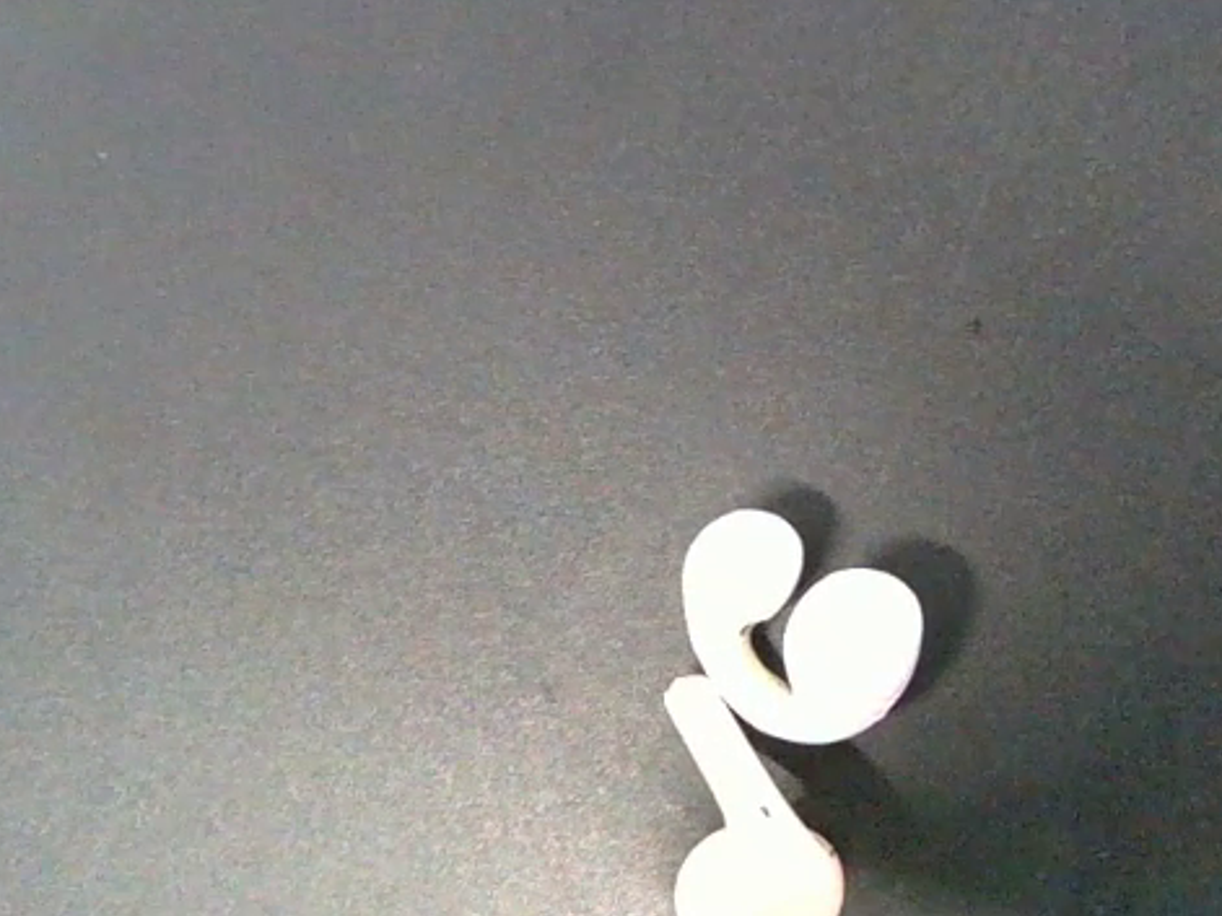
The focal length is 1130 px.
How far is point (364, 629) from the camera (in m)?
0.150
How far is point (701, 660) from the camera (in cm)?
12.8
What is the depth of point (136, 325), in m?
0.165
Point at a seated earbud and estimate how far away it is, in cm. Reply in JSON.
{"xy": [854, 618], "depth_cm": 12.1}
